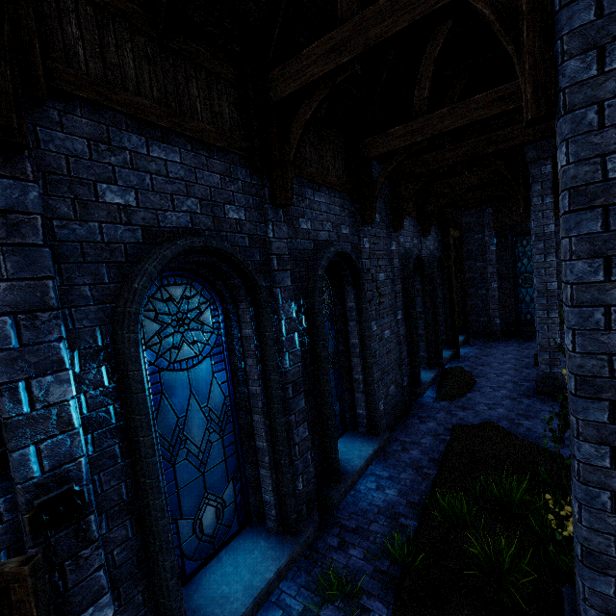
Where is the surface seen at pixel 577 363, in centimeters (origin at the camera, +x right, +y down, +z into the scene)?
(232, 48, 266)

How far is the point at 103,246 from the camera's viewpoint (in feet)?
9.05

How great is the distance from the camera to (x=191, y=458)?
3807mm

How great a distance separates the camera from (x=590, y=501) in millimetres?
2711

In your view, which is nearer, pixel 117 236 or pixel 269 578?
pixel 117 236

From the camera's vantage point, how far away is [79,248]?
8.57 ft

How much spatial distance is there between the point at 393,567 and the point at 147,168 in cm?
595

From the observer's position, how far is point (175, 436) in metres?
3.66

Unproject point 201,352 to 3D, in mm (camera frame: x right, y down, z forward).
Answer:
(-1379, 580, 3992)

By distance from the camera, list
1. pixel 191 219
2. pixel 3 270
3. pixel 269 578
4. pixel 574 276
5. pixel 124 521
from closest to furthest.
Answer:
pixel 3 270, pixel 574 276, pixel 124 521, pixel 191 219, pixel 269 578

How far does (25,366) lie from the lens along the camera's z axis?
2252 millimetres

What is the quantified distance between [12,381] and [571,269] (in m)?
4.45

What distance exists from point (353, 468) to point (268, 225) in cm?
459

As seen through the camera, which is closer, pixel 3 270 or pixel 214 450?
pixel 3 270

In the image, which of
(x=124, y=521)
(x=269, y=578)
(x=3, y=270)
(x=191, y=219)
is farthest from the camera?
(x=269, y=578)

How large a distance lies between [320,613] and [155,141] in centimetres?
587

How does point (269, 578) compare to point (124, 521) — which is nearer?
point (124, 521)

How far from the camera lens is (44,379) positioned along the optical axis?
2.34 meters

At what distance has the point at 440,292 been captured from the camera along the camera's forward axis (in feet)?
42.8

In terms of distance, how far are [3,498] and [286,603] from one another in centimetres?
362

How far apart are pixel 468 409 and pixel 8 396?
978 centimetres

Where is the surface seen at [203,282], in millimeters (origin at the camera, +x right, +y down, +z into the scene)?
(-1376, -336, 4059)

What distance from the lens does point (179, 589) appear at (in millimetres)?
3137
